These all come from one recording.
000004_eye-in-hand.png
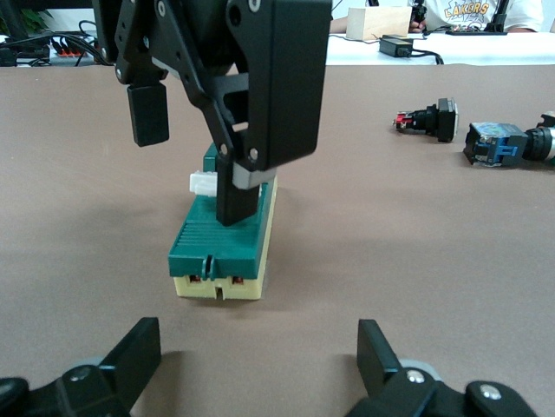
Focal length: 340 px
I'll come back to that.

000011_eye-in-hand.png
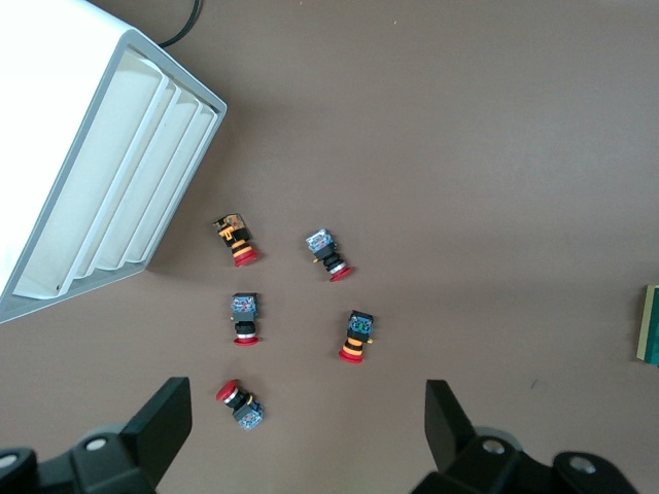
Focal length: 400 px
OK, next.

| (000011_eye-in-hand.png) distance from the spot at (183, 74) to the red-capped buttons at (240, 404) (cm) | 49 |
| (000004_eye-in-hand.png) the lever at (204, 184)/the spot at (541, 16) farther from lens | spot at (541, 16) |
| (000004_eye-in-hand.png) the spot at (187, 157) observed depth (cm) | 32 |
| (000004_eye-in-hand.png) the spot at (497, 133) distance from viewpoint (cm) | 29 |
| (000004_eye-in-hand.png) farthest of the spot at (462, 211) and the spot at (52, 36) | spot at (52, 36) |
